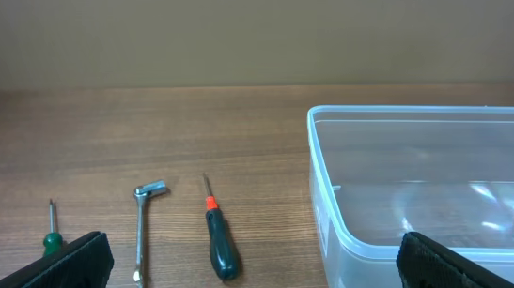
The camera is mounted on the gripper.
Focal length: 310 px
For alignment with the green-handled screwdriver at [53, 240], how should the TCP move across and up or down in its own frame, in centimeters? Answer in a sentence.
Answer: It's 19.2 cm to the left and 13.9 cm down in the gripper's frame.
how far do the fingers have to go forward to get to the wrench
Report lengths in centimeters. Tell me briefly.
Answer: Something like 21.7 cm.
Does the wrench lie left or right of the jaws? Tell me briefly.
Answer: Left!
